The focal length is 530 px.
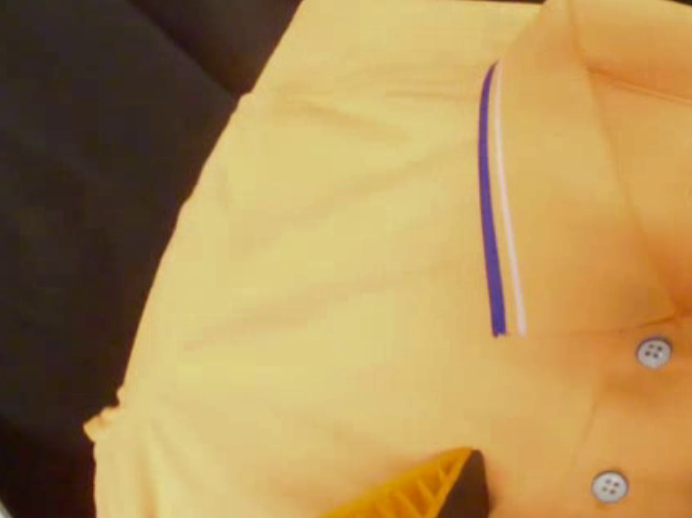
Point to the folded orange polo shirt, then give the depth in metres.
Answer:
(597, 316), 0.127 metres

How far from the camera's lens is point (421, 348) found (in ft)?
0.493

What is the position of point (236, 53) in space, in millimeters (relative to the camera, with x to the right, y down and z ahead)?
(-233, -386, 848)

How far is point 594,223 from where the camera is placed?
13.3 cm

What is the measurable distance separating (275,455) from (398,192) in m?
0.106

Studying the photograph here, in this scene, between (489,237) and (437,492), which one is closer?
(437,492)

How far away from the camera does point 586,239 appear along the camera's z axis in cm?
13.4

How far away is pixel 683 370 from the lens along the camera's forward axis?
0.114 meters

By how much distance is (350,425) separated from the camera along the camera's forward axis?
0.155m

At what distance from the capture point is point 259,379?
0.571 ft

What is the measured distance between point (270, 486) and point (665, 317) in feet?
0.464

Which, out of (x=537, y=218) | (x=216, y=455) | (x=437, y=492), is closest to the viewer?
(x=437, y=492)

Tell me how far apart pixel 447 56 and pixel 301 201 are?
0.079 meters

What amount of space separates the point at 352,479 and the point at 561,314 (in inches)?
3.43

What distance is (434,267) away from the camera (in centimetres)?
15.5

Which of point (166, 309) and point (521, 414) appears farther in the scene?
point (166, 309)

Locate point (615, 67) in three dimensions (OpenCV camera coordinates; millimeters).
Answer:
(79, -71, 139)

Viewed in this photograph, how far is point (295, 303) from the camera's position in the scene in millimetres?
175
